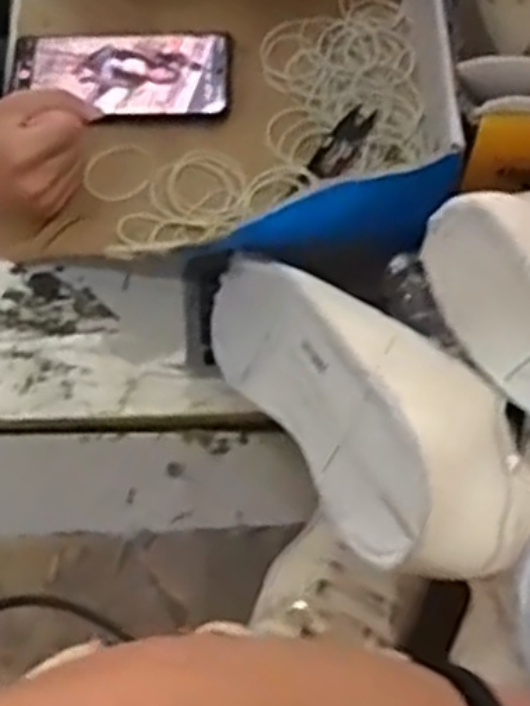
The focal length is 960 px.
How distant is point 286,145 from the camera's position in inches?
26.64

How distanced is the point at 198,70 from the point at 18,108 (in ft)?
0.478

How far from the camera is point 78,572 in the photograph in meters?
0.571

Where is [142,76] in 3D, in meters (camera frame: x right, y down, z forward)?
(-0.091, -0.206, 0.693)

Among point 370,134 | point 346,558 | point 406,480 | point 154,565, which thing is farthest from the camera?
point 370,134

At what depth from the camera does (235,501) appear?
60.0cm

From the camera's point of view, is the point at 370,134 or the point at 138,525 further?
the point at 370,134

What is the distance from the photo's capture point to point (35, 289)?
2.094 feet

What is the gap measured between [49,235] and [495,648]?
37.7 centimetres

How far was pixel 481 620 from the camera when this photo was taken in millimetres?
485

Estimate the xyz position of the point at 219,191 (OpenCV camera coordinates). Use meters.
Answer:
(-0.032, -0.114, 0.668)

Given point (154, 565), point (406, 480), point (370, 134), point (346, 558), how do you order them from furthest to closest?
point (370, 134) > point (154, 565) > point (346, 558) > point (406, 480)

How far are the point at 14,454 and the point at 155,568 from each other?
119mm

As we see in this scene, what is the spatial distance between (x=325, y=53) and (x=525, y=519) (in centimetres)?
39.8

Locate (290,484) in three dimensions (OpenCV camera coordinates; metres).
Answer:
(0.015, 0.080, 0.601)

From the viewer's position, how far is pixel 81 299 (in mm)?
635

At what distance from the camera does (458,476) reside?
17.33 inches

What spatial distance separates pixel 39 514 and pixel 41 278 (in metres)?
0.156

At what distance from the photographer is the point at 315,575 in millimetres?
509

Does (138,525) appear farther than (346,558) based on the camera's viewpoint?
Yes

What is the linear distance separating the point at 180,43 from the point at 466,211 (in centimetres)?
32.4

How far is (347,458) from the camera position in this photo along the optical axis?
0.467 metres

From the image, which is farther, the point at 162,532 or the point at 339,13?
the point at 339,13
